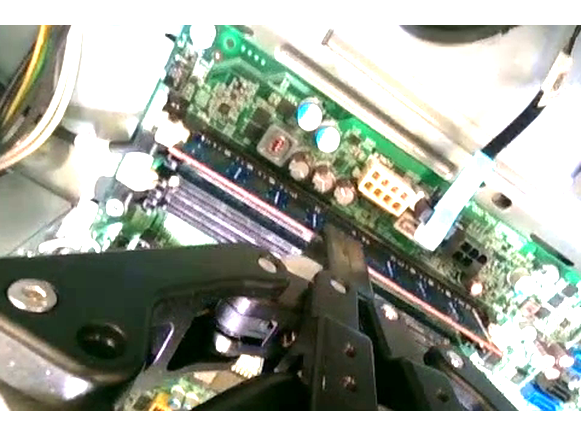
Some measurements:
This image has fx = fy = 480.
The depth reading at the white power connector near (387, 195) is 17.2 cm.
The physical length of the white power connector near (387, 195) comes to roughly 2.1 cm.
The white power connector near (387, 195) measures 1.3 cm across.
